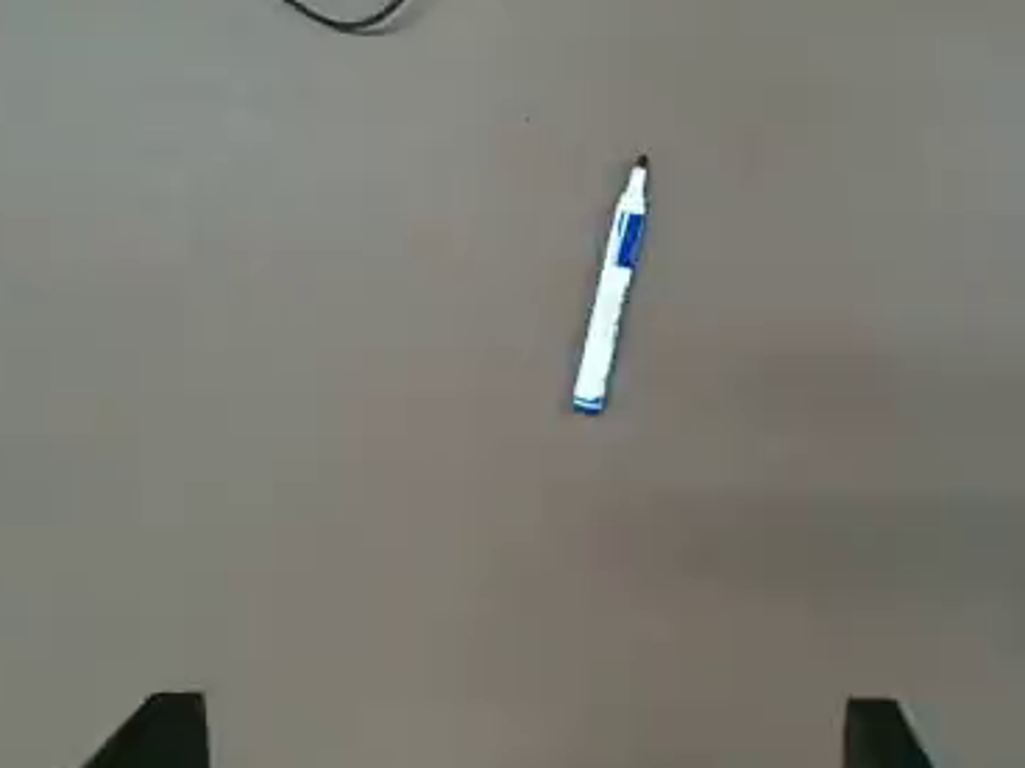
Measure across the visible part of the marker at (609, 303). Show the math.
True size ≈ 13.6 cm
Endpoints: (585, 414), (642, 156)
Size in pixels = √((642 − 585)² + (414 − 156)²) = 264 px
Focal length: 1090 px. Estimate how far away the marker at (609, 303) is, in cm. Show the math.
Depth = focal length × true size ÷ size in pixels = 1090 × 13.6 ÷ 264 = 56.2 cm
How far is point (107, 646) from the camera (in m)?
0.582
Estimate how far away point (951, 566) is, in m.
0.587
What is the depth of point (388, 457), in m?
0.573
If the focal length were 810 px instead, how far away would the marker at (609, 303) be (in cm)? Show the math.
Depth = focal length × true size ÷ size in pixels = 810 × 13.6 ÷ 264 = 41.7 cm
